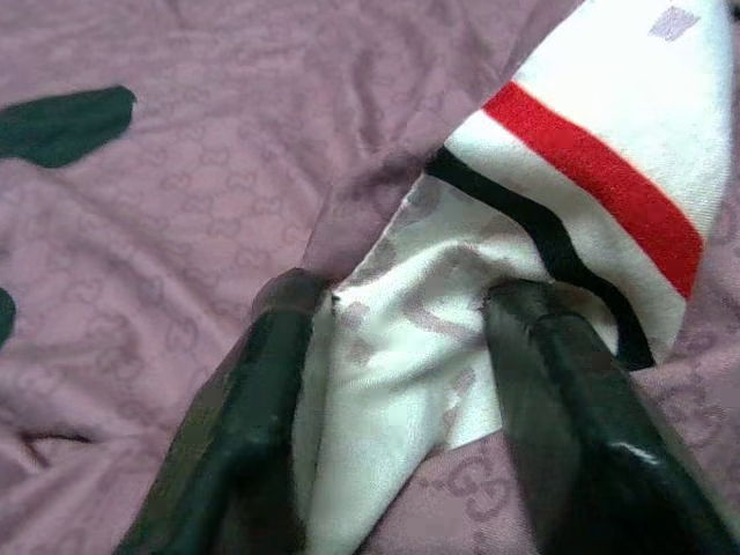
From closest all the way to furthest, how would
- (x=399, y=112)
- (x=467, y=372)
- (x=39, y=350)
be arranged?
(x=467, y=372), (x=39, y=350), (x=399, y=112)

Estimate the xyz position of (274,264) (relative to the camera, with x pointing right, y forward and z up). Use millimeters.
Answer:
(-36, 184, 4)

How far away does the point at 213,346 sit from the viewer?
0.155 metres

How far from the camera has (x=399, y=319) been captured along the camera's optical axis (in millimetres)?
102

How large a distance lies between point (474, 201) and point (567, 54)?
30 mm

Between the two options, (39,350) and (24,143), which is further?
(24,143)

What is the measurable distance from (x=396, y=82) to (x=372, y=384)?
21.6 cm

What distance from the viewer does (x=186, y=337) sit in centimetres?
15.9

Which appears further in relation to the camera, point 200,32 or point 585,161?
point 200,32

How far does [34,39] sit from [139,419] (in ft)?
1.210

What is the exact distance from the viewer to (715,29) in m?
0.082

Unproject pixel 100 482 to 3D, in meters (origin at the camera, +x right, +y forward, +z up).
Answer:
(-0.071, 0.125, -0.055)

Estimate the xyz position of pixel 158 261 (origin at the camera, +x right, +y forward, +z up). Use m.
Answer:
(-0.082, 0.186, 0.005)

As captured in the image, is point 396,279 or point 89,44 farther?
point 89,44

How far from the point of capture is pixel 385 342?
0.333 ft

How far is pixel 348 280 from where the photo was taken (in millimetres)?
101

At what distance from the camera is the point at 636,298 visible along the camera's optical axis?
9.2 cm

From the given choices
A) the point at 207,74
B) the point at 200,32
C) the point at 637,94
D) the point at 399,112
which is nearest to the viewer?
the point at 637,94

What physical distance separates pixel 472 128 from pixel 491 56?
0.767 feet

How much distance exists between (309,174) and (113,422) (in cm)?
13.2

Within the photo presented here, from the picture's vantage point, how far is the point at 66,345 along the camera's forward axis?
16.1cm

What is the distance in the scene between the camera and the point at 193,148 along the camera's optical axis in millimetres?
242

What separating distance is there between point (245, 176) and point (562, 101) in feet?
0.553
